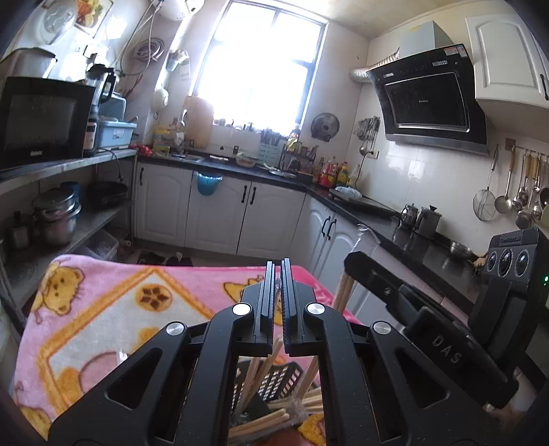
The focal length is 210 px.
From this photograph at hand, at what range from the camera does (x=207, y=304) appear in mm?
438

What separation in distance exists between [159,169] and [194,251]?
0.675 m

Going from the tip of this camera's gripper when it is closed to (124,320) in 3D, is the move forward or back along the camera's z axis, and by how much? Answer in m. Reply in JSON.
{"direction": "forward", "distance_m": 0.176}

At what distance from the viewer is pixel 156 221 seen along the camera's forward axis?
54.83 inches

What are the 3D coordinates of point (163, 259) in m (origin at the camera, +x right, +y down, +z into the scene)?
(-0.811, 0.300, 1.377)

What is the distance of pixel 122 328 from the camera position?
28.5cm

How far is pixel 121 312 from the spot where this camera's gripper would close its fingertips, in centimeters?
39.9

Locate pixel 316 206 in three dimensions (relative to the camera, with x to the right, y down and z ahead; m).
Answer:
(0.280, -0.080, 1.384)

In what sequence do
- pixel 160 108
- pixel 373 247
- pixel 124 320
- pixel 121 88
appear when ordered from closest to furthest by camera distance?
1. pixel 124 320
2. pixel 373 247
3. pixel 121 88
4. pixel 160 108

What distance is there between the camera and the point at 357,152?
1.879 m

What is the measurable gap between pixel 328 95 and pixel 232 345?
89.89 inches

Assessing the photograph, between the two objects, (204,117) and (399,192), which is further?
(204,117)

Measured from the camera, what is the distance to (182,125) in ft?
4.602

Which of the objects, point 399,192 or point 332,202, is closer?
point 332,202

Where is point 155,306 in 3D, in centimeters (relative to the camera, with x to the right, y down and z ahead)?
(-25.6, 18.9, 37.8)

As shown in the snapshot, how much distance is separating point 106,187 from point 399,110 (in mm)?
2050

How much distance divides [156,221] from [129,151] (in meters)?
0.562

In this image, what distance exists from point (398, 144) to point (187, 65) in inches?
76.95

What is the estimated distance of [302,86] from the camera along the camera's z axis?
6.192 feet

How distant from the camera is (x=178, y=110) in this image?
1605mm

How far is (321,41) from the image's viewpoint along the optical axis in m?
1.682

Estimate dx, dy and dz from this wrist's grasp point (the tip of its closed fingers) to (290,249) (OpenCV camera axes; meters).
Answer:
(0.132, 0.210, 1.542)

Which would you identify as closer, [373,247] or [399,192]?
[373,247]

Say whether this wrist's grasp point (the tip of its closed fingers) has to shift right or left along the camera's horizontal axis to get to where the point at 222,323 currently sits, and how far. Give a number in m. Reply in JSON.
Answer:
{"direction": "left", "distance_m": 0.019}

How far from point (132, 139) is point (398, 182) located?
6.376 ft

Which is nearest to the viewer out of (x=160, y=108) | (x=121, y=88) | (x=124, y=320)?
(x=124, y=320)

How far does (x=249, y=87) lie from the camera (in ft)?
5.869
